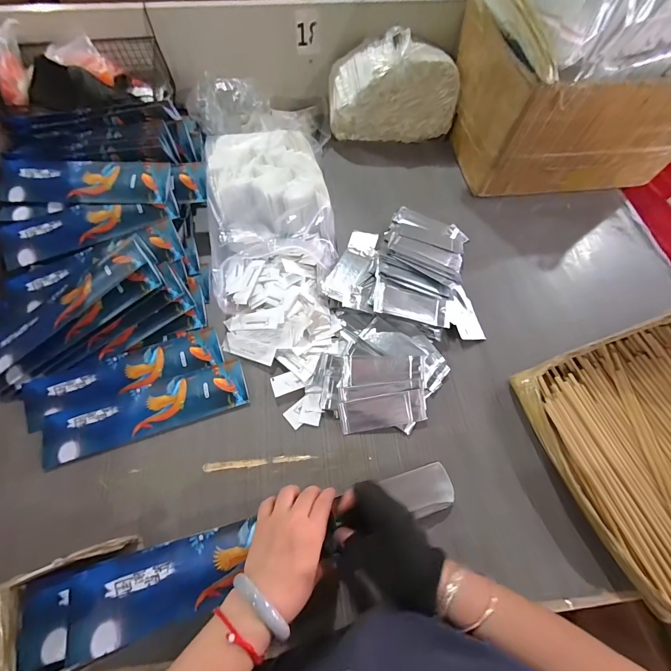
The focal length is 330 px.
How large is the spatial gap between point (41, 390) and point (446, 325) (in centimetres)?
60.7

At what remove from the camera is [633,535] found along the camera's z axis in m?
0.387

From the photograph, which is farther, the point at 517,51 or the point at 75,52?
the point at 75,52

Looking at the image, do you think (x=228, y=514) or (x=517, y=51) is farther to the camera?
(x=517, y=51)

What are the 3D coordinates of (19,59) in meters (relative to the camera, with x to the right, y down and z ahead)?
(-0.529, -0.462, 0.544)

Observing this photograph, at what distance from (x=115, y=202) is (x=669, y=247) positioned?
1914mm

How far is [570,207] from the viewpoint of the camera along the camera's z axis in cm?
66.4

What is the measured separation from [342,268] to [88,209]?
0.423 metres

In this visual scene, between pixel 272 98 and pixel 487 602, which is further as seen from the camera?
pixel 272 98

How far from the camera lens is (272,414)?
477 millimetres

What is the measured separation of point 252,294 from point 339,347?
16.8 cm

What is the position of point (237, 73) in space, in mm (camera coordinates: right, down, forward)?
(-202, -543, 673)

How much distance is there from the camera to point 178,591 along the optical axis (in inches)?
13.55

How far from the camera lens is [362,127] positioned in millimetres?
708

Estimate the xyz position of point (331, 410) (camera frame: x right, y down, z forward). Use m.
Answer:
(-0.005, 0.111, 0.477)

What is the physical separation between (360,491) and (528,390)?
286 mm

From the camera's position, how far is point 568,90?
1.623 feet

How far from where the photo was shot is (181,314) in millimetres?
515

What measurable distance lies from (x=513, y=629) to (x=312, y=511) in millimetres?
208

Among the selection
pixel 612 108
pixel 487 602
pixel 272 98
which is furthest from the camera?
pixel 272 98

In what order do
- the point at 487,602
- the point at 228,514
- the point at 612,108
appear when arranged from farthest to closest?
the point at 612,108, the point at 228,514, the point at 487,602

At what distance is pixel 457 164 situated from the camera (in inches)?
28.15

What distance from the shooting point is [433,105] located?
26.96 inches
